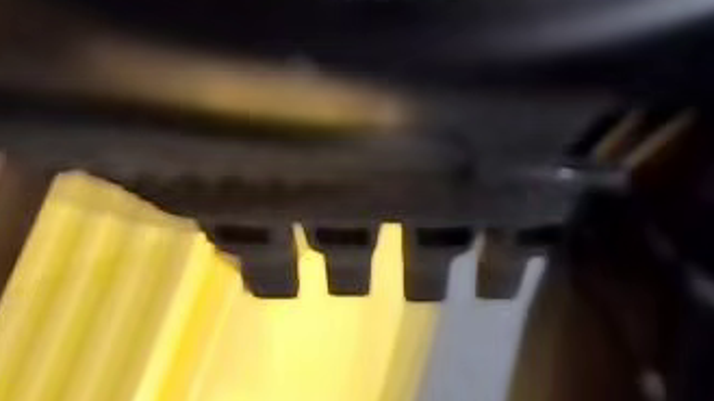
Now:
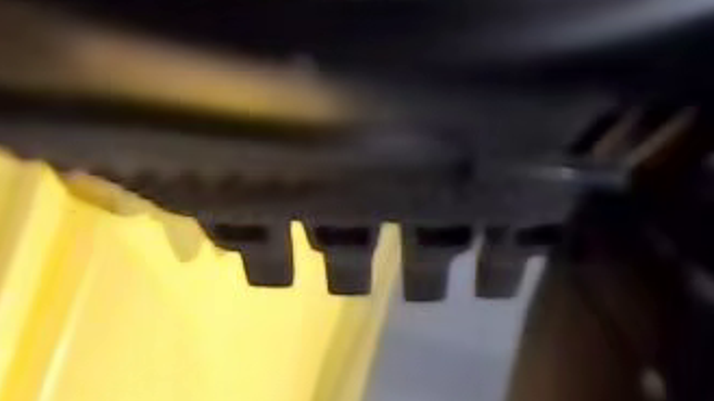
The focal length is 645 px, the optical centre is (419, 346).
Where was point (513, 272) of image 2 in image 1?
on the gripper
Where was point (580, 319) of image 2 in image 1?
on the gripper
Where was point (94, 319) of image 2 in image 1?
out of view
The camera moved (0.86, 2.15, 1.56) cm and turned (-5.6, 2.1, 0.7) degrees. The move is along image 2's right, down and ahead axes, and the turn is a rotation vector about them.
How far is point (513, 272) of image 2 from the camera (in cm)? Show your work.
Match in image 1: it moves with the camera, so can't triangulate
Estimated depth ≈ 12.0 cm
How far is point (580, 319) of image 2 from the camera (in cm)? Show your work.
Match in image 1: it moves with the camera, so can't triangulate
Estimated depth ≈ 5.9 cm
